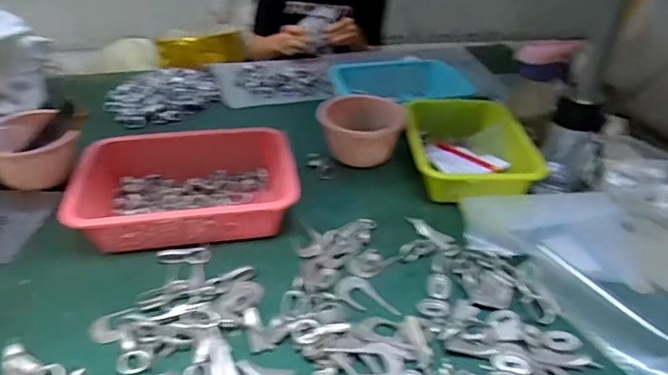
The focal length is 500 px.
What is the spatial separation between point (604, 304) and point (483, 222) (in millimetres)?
209

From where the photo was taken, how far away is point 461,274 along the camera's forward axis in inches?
26.05

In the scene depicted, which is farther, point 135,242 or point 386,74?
point 386,74

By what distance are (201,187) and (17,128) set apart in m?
0.329

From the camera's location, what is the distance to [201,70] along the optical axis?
3.922 ft

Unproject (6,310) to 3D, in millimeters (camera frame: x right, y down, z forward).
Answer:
(-405, 153, 612)

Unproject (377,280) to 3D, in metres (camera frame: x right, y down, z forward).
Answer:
(0.058, 0.122, 0.648)

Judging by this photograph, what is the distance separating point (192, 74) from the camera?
1176 millimetres

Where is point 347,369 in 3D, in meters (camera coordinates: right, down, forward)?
(0.015, 0.193, 0.525)

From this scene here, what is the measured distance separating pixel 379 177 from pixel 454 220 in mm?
172

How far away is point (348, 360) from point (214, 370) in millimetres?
144

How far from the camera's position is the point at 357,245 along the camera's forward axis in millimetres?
698

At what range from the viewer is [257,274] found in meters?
0.661

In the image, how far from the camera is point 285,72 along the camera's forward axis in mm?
1211

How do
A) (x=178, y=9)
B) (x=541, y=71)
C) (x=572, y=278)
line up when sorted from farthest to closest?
1. (x=178, y=9)
2. (x=541, y=71)
3. (x=572, y=278)

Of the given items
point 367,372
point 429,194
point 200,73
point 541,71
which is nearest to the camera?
point 367,372

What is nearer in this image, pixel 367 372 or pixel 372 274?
pixel 367 372

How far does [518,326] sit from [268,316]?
29.8 centimetres

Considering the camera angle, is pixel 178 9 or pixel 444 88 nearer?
pixel 444 88

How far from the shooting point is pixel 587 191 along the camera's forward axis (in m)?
0.805

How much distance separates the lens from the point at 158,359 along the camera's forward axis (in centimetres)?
53.7

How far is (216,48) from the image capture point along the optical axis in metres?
1.746

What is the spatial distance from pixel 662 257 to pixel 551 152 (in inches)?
9.41
